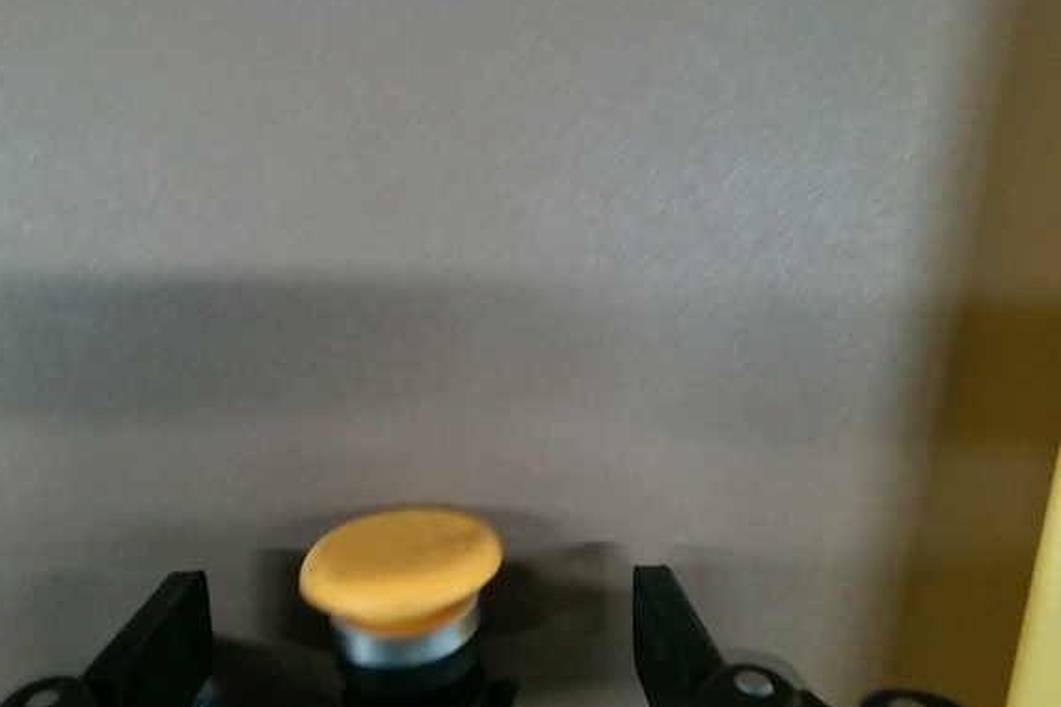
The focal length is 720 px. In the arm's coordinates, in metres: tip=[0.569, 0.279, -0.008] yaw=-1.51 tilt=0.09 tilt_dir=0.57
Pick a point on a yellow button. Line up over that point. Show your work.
Yellow button: at (399, 588)
Going straight down, the gripper lands at: (422, 583)
Gap right in the image ≈ -0.001 m
Gap up in the image ≈ 0.012 m
Image right, in the arm's axes = (cos(yaw), sin(yaw)) = (cos(-1.51), sin(-1.51)) = (0.061, -0.998)
Image up, in the arm's axes = (-sin(yaw), cos(yaw)) = (0.998, 0.061)
Move = gap right * image right + gap up * image up = -0.001 * (0.061, -0.998) + 0.012 * (0.998, 0.061) = (0.012, 0.002) m
Target = tip + move = (0.569, 0.279) + (0.012, 0.002) = (0.581, 0.281) m
Length of the move = sqrt(0.012^2 + 0.002^2) = 0.012 m
Lined up before moving (within 0.02 m)? 0.012 < 0.02, so yes
